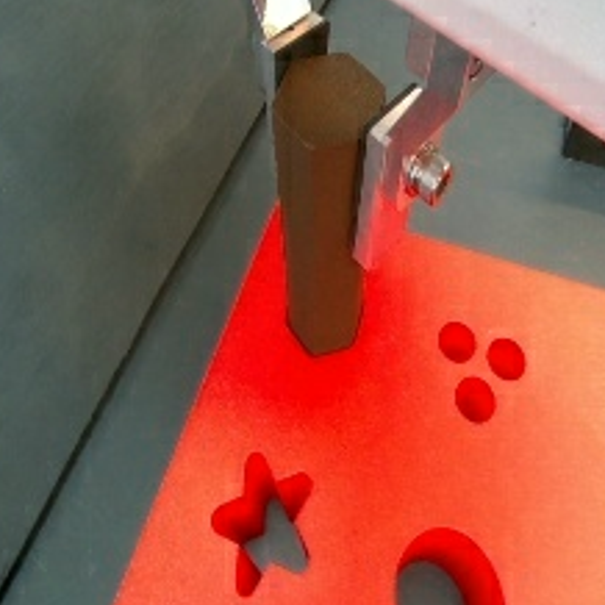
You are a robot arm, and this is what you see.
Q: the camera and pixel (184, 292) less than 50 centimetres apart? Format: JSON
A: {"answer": true}
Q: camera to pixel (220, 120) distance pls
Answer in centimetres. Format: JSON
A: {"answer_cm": 29.8}
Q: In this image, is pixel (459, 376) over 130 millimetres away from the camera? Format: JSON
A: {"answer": true}
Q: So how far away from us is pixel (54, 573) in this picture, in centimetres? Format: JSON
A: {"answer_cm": 20.8}
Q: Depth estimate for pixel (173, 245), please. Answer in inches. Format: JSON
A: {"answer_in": 10.6}
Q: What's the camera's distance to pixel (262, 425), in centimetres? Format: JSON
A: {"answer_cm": 17.6}
